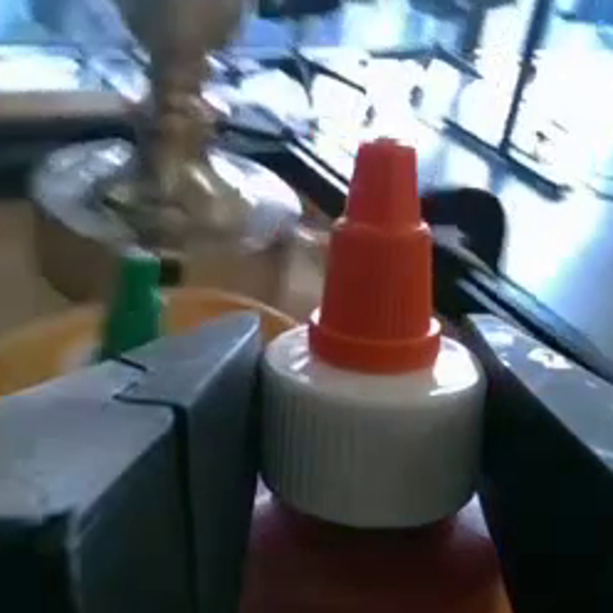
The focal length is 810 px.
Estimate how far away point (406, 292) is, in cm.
9.2
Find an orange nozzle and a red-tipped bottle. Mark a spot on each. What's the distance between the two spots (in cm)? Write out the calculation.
Orange nozzle: at (374, 327), depth ≈ 9.1 cm
Red-tipped bottle: at (369, 554), depth ≈ 8.8 cm
Difference across the image ≈ 2.5 cm
Depth difference = 9.1 − 8.8 = 0.3 cm
Straight-line distance = √(difference across the image² + depth difference²) = √(2.5² + 0.3²) = 2.5 cm
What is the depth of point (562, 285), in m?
2.219
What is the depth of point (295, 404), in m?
0.088
